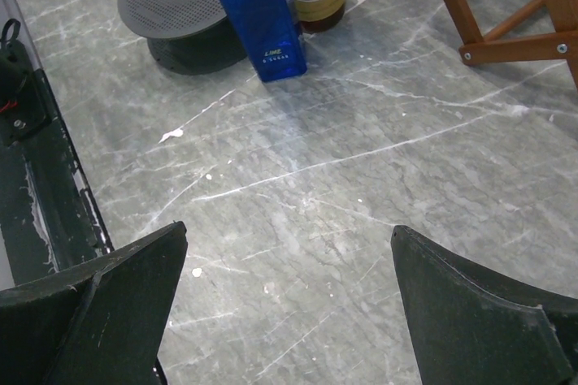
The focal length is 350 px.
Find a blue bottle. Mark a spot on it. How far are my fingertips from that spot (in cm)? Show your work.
Where the fingertips would meet: pixel (287, 232), depth ≈ 14.9 cm
Blue bottle: pixel (262, 15), depth ≈ 34.2 cm
Ahead = object depth - fingertip depth = 34.2 - 14.9 = 19.3 cm
Right of the fingertips ≈ -3.2 cm
Down from the fingertips ≈ -18.8 cm
Distance = √(ahead² + right² + down²) = √(19.3² + (-3.2)² + (-18.8)²) = 27.1 cm
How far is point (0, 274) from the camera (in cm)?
41.3
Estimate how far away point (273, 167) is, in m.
0.39
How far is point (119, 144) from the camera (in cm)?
45.0
